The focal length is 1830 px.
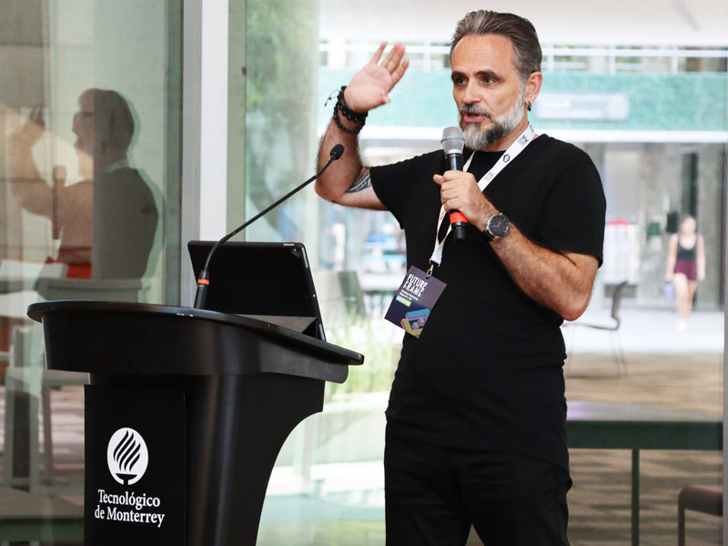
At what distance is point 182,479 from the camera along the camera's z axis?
2.70 metres

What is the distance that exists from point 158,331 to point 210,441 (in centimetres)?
22

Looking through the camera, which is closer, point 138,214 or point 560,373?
point 560,373

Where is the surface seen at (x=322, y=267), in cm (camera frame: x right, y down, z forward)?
(-14, -2, 618)

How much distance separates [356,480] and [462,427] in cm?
289

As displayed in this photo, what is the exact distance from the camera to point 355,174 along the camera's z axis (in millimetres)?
4071

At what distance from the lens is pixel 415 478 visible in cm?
355

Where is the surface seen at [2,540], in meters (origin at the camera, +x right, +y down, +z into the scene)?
(-1.07, 0.79, 5.41)

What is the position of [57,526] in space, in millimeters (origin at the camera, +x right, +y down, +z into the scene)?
(-936, 775, 5591)

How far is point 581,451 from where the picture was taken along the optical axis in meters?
5.90

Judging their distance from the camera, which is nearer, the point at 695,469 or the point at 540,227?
the point at 540,227

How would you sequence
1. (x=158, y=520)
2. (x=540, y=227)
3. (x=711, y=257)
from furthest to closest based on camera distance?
(x=711, y=257) > (x=540, y=227) > (x=158, y=520)

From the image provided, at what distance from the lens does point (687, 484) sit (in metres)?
5.73

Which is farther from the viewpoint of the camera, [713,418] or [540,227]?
[713,418]

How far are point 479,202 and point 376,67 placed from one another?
0.64 meters

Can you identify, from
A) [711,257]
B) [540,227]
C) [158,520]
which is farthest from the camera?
[711,257]

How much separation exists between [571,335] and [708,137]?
98 centimetres

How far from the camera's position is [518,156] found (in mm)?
3622

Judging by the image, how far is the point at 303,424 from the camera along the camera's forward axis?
20.4ft

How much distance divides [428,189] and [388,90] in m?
0.23

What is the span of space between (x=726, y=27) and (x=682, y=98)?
375 millimetres

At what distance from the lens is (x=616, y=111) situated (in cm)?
601

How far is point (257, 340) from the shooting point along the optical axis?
275 cm
